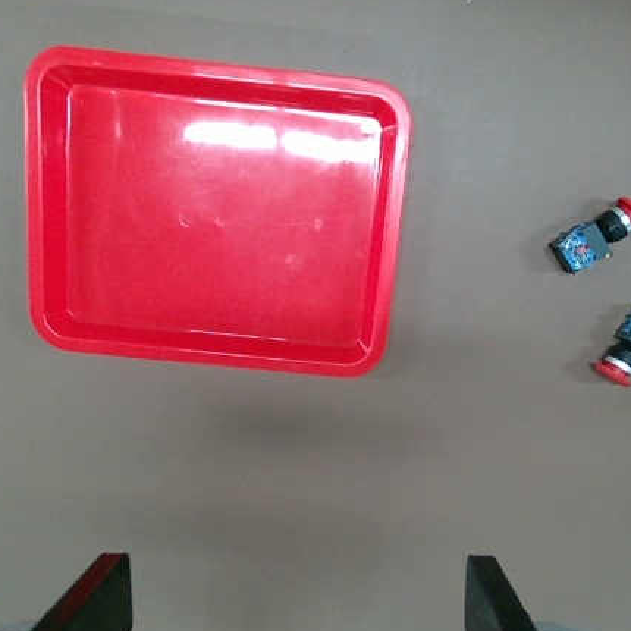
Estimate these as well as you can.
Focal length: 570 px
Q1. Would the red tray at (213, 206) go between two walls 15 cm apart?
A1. No.

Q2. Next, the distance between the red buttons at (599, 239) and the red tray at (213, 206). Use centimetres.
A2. 35.5 cm.

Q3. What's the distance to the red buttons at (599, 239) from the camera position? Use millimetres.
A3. 514 mm.

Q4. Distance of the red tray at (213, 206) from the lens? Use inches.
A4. 20.8 in.

